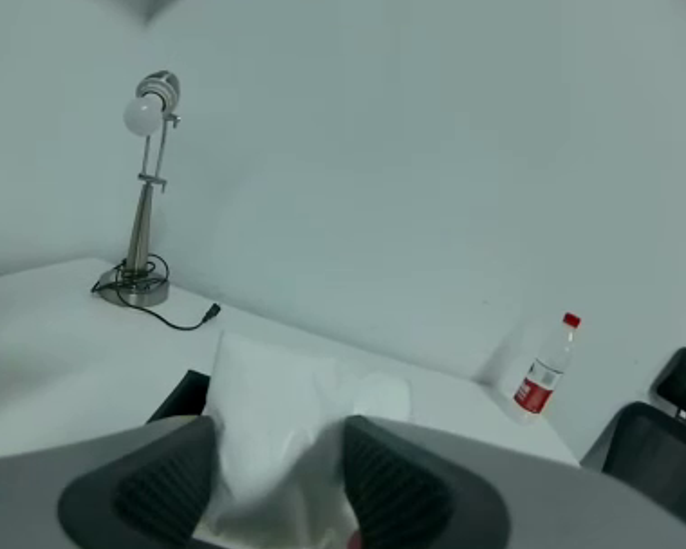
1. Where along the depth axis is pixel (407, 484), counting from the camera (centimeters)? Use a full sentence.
Looking through the camera, pixel (407, 484) is about 7.2 centimeters away.
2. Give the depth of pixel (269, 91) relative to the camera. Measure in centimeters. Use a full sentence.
From where the picture was taken, pixel (269, 91) is about 50.5 centimeters away.
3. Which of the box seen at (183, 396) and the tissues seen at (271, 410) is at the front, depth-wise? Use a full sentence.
Measured from the camera, the closer of the box seen at (183, 396) and the tissues seen at (271, 410) is the tissues.
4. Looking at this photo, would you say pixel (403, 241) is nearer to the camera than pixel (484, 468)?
No.
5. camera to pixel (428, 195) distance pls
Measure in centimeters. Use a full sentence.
The camera is separated from pixel (428, 195) by 53.1 centimeters.
